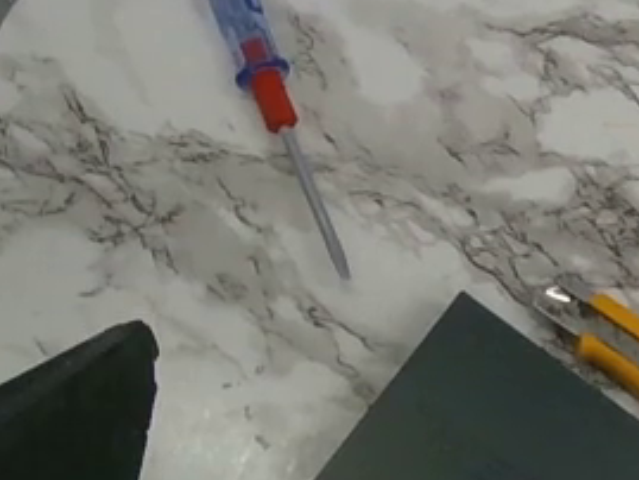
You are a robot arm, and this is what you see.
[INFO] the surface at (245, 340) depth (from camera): 382 mm
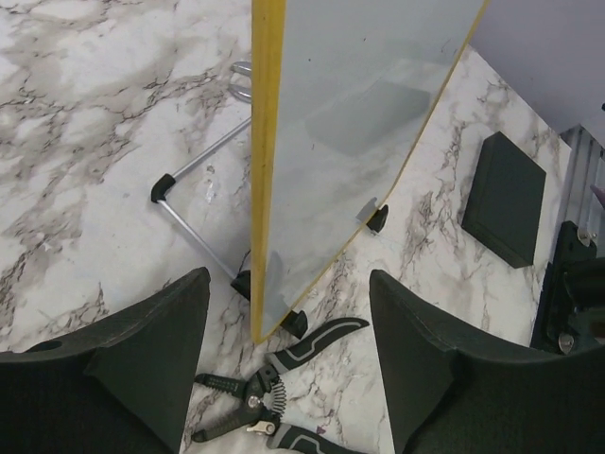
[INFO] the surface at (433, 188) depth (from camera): 453 mm
